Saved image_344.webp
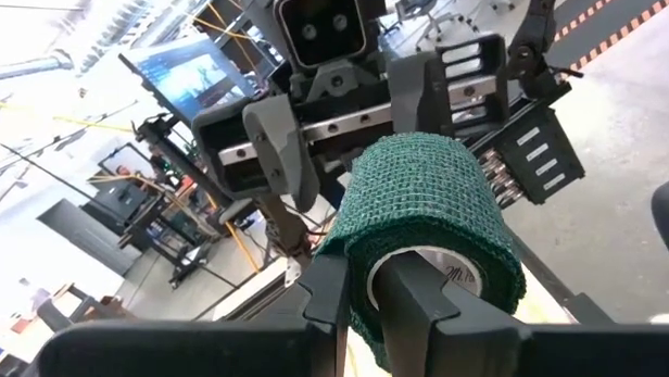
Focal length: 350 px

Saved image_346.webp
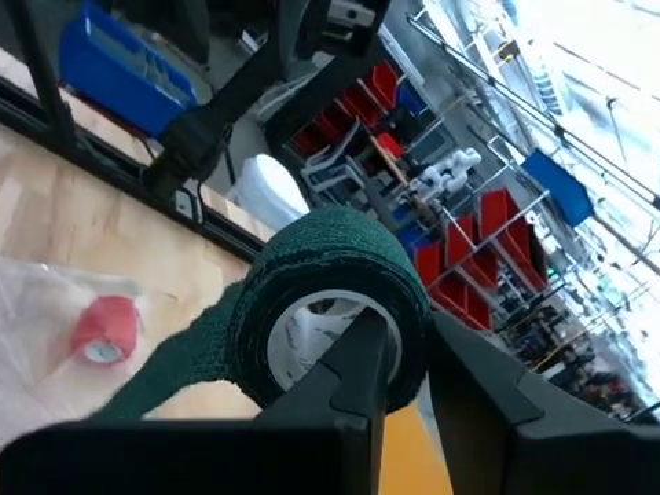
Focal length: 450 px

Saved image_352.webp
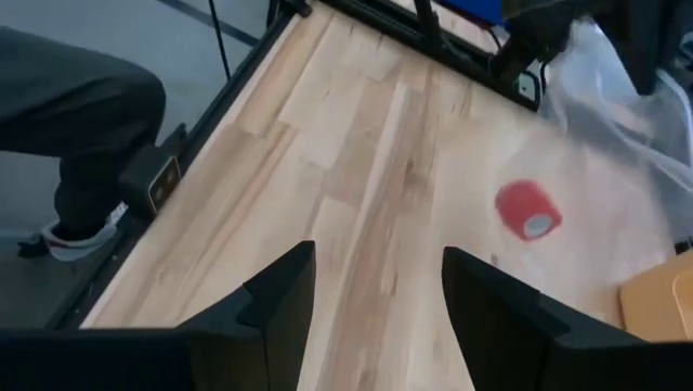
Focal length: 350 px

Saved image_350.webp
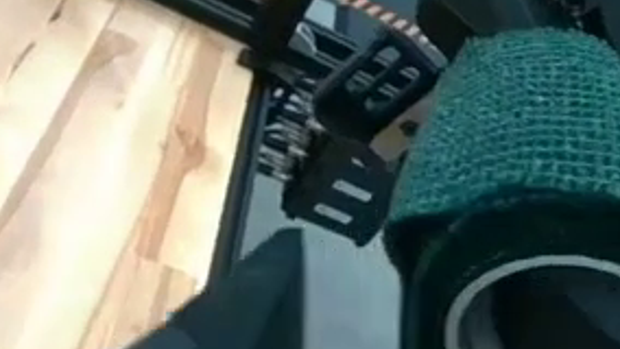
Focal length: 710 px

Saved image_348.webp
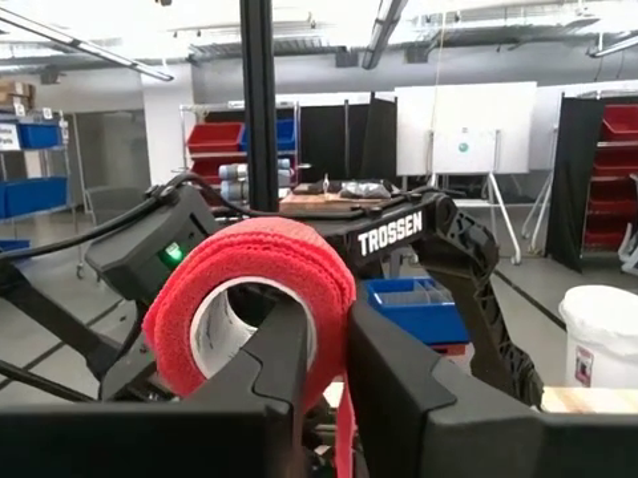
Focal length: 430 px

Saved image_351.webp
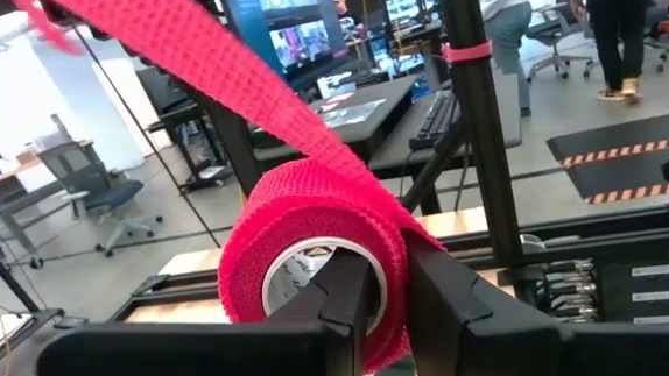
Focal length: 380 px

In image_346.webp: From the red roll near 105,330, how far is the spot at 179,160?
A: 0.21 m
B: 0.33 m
B

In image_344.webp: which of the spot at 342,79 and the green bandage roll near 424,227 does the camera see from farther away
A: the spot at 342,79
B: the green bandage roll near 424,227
A

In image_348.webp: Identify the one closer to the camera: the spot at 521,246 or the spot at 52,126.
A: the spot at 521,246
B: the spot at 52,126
B

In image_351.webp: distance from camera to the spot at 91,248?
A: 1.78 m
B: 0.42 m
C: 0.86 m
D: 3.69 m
D

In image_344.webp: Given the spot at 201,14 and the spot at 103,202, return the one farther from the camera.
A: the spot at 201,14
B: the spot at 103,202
A

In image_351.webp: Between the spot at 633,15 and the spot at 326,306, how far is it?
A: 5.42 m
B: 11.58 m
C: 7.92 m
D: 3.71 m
D

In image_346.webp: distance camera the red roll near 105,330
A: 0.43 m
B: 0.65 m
A

